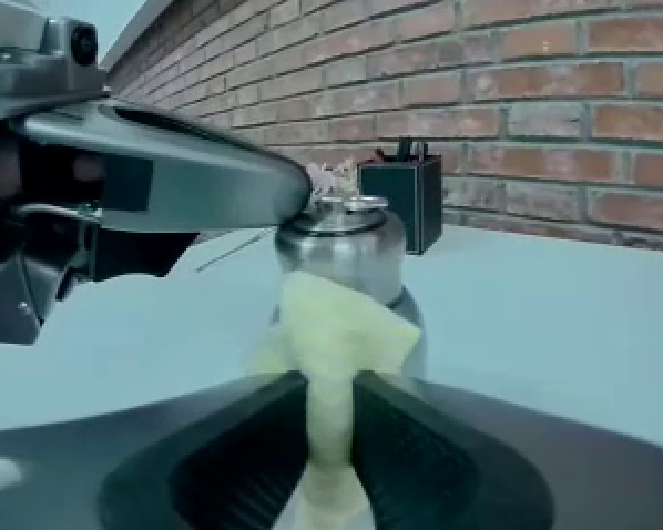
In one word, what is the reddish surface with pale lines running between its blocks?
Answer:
Wall
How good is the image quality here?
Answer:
It is rather soft and blurry, with a cool bluish tint.
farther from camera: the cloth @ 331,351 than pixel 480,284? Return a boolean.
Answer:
False
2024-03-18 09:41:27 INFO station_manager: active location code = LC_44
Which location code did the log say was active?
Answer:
LC_44
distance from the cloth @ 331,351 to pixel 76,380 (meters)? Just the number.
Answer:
0.272
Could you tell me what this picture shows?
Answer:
A gripper holds a pale yellow cloth against a shiny metal pot on a white table, with another robot arm reaching in from the left and a brick wall behind.
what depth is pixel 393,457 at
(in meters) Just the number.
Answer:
0.090
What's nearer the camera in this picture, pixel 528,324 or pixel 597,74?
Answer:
pixel 528,324
